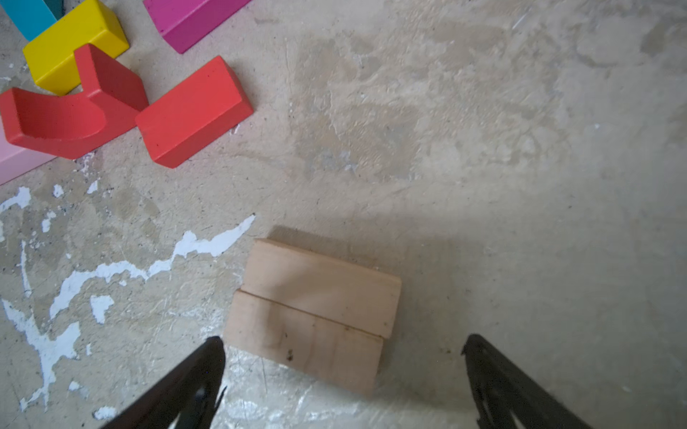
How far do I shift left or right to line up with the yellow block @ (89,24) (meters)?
left by 0.156 m
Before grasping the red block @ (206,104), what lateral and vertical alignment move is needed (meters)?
left by 0.073 m, up by 0.077 m
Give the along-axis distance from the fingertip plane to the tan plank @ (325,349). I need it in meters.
around 0.011 m
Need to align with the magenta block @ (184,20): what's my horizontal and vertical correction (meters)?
left by 0.090 m, up by 0.118 m
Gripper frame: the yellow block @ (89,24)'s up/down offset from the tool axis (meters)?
up by 0.118 m
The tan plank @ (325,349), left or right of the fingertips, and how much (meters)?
left by 0.006 m
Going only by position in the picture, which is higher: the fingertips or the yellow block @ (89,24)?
the yellow block @ (89,24)
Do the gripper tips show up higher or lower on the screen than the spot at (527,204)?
lower
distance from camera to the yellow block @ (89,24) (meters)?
around 0.152 m
